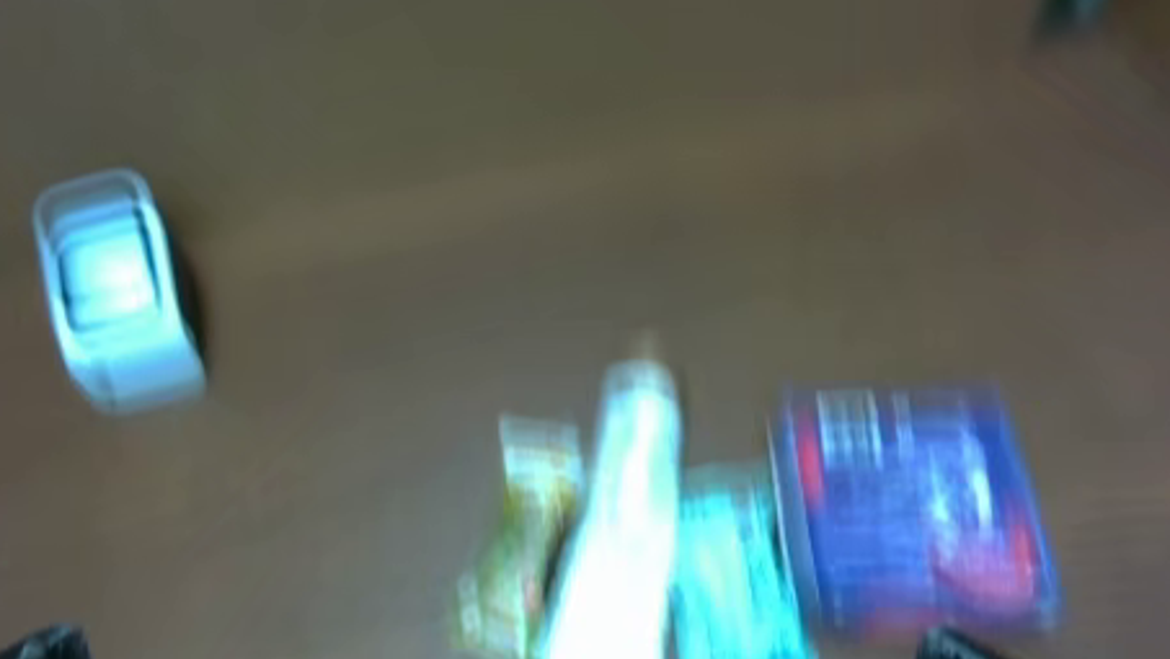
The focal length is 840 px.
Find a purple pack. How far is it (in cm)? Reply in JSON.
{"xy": [913, 528], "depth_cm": 45.7}
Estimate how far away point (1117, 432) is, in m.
0.53
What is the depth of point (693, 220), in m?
0.65
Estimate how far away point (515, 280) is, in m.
0.65
